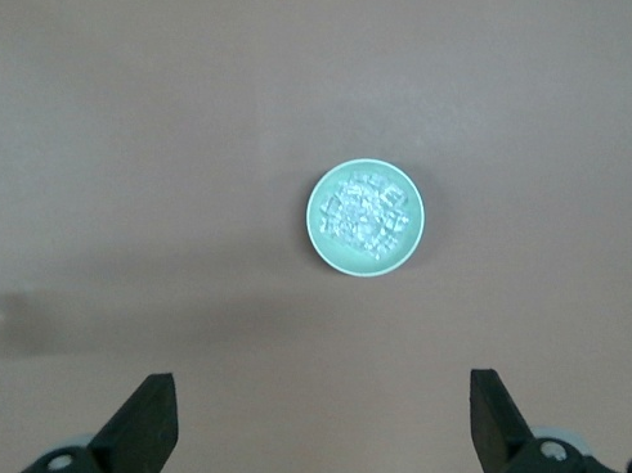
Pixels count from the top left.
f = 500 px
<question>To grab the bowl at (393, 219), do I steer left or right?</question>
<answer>right</answer>
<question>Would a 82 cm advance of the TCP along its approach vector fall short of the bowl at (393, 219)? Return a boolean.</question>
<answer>false</answer>
